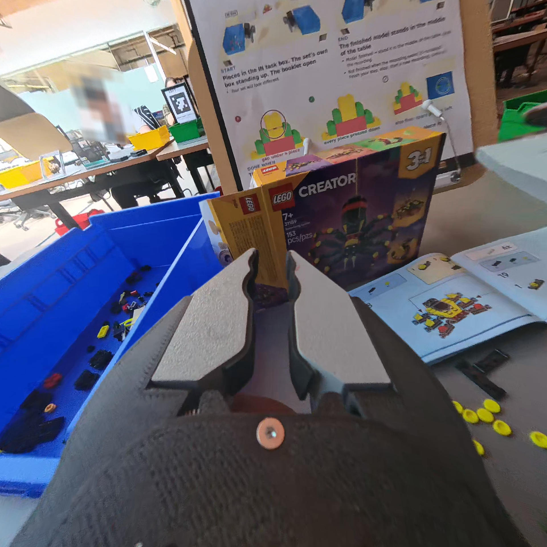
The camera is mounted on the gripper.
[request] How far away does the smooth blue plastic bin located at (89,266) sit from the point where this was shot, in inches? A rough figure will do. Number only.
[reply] 13
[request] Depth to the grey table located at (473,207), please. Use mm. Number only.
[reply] 334
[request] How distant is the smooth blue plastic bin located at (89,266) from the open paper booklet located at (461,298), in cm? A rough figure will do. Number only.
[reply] 45
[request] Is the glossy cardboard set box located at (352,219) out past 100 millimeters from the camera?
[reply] yes
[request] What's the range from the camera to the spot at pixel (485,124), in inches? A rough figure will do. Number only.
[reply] 11
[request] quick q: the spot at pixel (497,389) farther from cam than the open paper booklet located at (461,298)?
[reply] no
